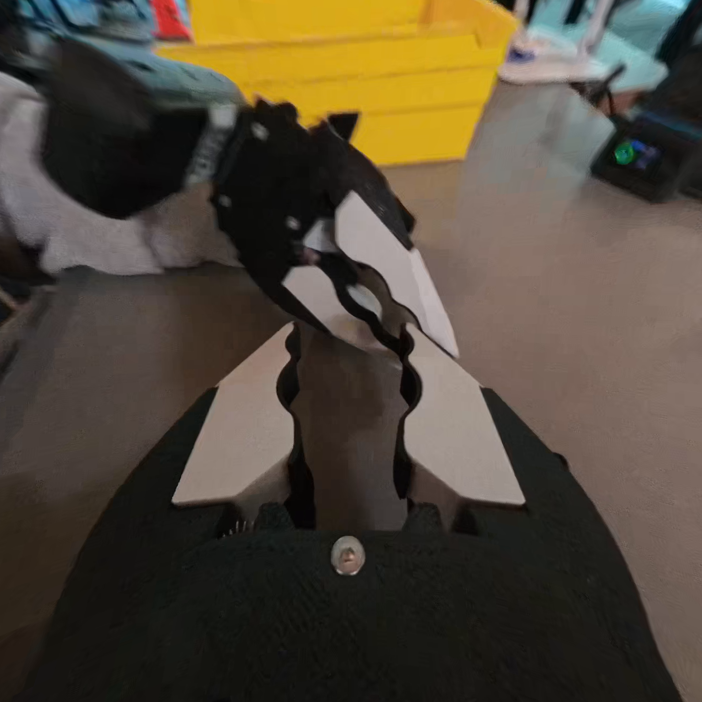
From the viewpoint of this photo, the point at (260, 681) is 1.5 in away.
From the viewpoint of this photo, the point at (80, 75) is 2.9 in away.
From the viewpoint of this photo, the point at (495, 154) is 12.8 in away.
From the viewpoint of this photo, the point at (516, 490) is 2.5 in away.
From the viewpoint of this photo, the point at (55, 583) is 5.4 in away.
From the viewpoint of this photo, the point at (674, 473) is 6.2 in away.
